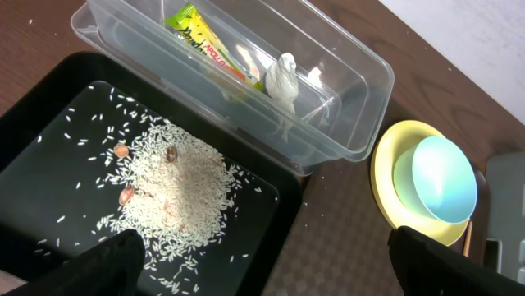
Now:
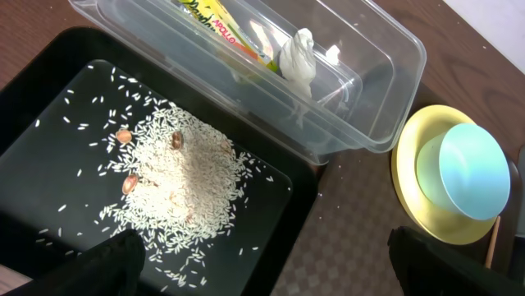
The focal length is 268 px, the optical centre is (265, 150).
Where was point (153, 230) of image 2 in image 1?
[148, 239]
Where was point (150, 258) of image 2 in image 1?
[145, 266]
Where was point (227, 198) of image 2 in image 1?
[218, 208]
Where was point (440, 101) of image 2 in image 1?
[412, 117]
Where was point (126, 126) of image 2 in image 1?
[123, 141]
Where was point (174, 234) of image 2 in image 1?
[168, 243]
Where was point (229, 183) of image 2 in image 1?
[220, 194]
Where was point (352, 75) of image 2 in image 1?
[332, 94]
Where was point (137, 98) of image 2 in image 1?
[134, 115]
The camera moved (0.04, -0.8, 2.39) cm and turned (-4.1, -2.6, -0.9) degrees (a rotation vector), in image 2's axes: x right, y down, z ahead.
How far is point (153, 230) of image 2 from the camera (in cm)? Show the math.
Same point in image 1: (148, 239)
Lens distortion: small
Corrected for the turn = (148, 239) rotated by (4.1, 2.6, 0.9) degrees = (163, 215)
Shift in y = 215 - 230 = -15 px
Pixels from centre = 215 - 150 = 65 px
Depth = (focal length · move down - pixels from centre · move ahead) / shift = (268 · (-0.8) - 65 · 2.39) / (-15) = (-214.4 - 155.35) / (-15) = -369.75 / (-15) = 24.6 cm
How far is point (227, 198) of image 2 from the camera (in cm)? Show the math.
Same point in image 1: (218, 208)
Lens distortion: small
Corrected for the turn = (218, 208) rotated by (4.1, 2.6, 0.9) degrees = (230, 187)
Shift in y = 187 - 198 = -11 px
Pixels from centre = 187 - 150 = 37 px
Depth = (focal length · move down - pixels from centre · move ahead) / shift = (268 · (-0.8) - 37 · 2.39) / (-11) = (-214.4 - 88.43) / (-11) = -302.83 / (-11) = 27.5 cm
